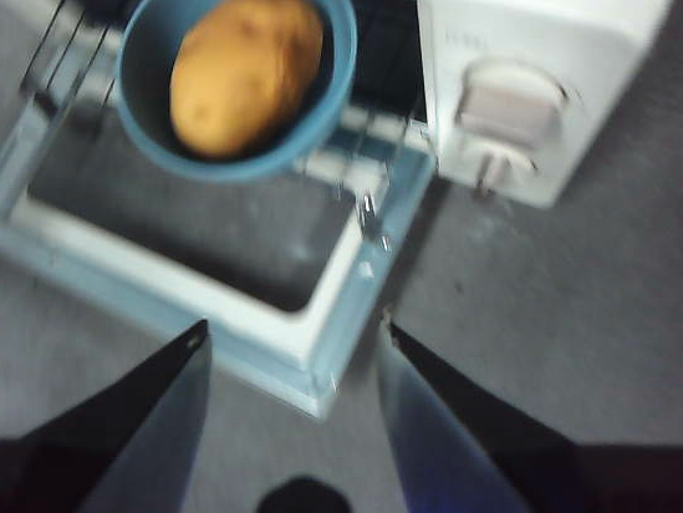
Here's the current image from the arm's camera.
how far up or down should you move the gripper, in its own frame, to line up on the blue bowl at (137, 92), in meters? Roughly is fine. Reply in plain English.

The up/down move of the end effector in its own frame that lines it up with the blue bowl at (137, 92) is 0.03 meters up.

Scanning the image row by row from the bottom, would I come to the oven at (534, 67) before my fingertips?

No.

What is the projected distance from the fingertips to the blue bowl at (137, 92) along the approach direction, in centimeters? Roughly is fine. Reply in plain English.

The remaining forward travel before the fingers are even with the blue bowl at (137, 92) is 18 centimeters.

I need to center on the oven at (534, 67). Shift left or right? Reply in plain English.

Relative to the end effector, the oven at (534, 67) falls on the right.

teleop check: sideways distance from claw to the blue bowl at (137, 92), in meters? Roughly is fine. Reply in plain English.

For the fingers to line up with the blue bowl at (137, 92), the hand should shift 0.08 meters left.

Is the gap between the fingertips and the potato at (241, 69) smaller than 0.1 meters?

no

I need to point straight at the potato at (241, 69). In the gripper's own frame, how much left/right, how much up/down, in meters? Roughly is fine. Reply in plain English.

The alignment correction needed for the potato at (241, 69) in the gripper frame is 0.02 meters left and 0.05 meters up.

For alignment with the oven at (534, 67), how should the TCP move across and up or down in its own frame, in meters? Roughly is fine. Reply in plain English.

To line the gripper up with the oven at (534, 67) in its own frame, it should move 0.08 meters right and 0.05 meters up.

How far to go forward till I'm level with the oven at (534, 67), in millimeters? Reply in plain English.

For the fingertips to be even with the oven at (534, 67), the arm must advance 82 millimeters.

